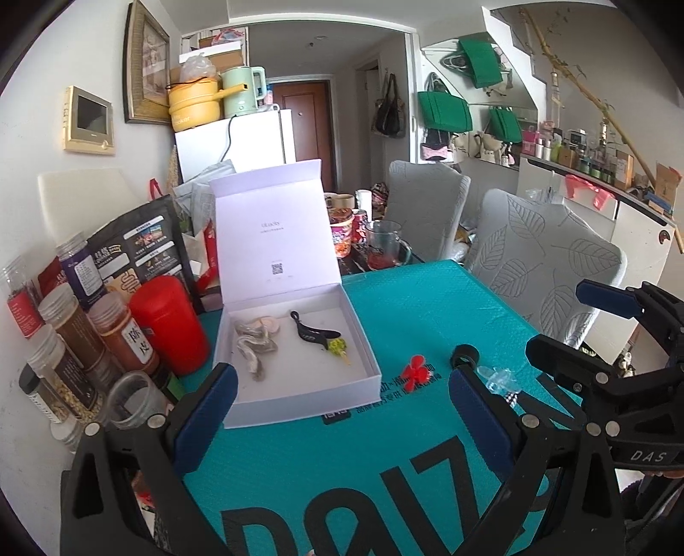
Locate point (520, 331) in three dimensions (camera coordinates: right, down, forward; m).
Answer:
(0.332, 0.076, 0.397)

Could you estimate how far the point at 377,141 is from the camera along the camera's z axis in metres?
2.54

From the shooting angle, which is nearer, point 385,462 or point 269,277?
point 385,462

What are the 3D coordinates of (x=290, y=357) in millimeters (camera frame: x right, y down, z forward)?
(-80, 109, 406)

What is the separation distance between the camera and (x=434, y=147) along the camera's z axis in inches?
67.87

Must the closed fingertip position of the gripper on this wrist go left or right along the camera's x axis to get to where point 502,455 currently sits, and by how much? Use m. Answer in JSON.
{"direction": "right", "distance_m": 0.051}

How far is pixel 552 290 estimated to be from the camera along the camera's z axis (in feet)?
1.53

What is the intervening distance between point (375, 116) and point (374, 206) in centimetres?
93.7

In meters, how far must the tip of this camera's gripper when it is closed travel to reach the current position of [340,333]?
0.32

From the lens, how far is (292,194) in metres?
0.49

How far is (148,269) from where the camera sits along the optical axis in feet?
1.25

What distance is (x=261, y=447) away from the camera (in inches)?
11.03

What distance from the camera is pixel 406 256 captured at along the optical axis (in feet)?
1.86

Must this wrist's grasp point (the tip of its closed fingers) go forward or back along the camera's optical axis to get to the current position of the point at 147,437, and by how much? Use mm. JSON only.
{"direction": "back", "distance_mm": 76}

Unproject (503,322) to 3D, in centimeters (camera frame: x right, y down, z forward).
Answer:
(30.8, 6.2, 42.4)

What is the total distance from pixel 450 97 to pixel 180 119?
1.83 m

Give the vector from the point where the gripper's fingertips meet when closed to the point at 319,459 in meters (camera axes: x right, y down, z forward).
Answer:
(-0.025, 0.169, 0.138)

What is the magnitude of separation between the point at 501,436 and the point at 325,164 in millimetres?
4198

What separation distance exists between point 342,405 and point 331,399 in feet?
0.08

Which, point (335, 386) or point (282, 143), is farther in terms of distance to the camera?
point (282, 143)

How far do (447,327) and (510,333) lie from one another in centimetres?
12.4

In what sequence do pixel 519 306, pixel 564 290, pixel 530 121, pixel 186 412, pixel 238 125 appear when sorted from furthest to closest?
pixel 530 121
pixel 238 125
pixel 519 306
pixel 564 290
pixel 186 412

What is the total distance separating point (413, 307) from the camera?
489 mm

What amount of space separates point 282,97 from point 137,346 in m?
4.00

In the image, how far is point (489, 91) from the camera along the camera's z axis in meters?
1.65

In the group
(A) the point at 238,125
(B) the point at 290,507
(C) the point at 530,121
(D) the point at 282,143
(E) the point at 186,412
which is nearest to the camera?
(E) the point at 186,412

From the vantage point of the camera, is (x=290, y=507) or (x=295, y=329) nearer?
(x=290, y=507)
